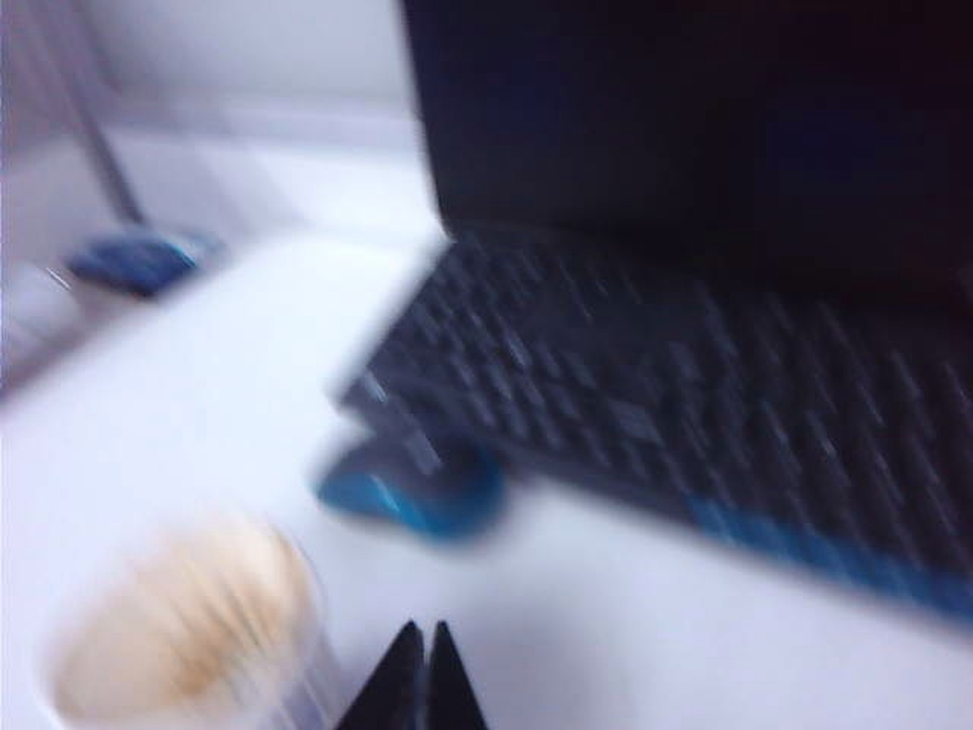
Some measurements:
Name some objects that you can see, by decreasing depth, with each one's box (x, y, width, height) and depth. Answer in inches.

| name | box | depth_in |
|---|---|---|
| dark blue object | [67, 230, 150, 67] | 26.0 |
| blue and black mouse | [316, 429, 186, 109] | 12.0 |
| black keyboard | [345, 234, 628, 386] | 11.5 |
| black monitor | [404, 0, 569, 295] | 10.7 |
| white cylindrical object | [43, 519, 296, 211] | 8.3 |
| white cup | [41, 532, 298, 198] | 7.3 |

